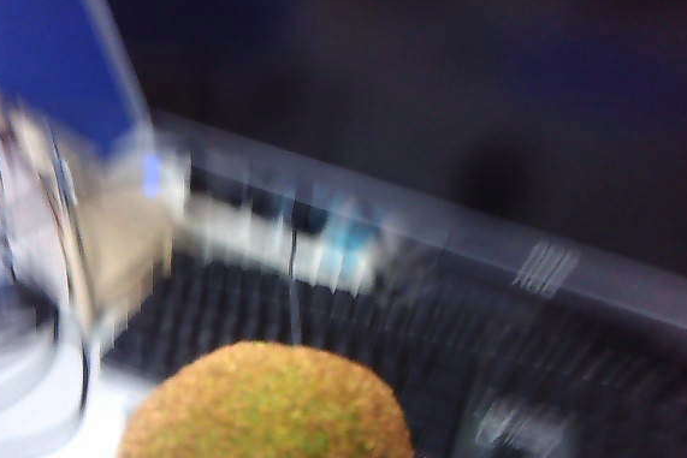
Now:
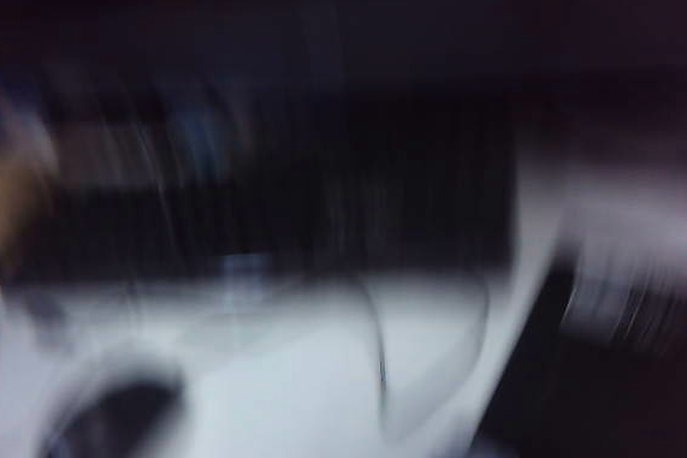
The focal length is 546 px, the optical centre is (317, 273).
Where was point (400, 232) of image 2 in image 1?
[586, 434]
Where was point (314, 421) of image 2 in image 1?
out of view
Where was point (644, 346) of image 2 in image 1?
out of view
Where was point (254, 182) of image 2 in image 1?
[404, 290]
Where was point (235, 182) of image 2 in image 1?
[381, 282]
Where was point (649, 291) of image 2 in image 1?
out of view
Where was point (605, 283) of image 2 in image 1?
out of view
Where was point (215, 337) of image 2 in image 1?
out of view
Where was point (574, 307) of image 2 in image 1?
out of view
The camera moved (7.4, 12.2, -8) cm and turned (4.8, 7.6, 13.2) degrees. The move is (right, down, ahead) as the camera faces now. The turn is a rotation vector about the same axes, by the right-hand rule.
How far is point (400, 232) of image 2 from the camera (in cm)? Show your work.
In image 1: (586, 434)
Lens distortion: small
Without the rotation = (586, 434) rotated by (-4.8, -7.6, -13.2) degrees = (540, 418)
Shift in y = 418 - 232 = 186 px
Pixels from centre = 418 - 273 = 145 px
Depth = (focal length * move down - pixels from centre * move ahead) / shift = (546 * 12.2 - 145 * (-8)) / 186 = (6661.2 - (-1160)) / 186 = 7821.2 / 186 = 42.0 cm
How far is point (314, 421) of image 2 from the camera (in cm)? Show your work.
In image 1: out of view, so can't triangulate
Depth by eye ≈ 37.4 cm
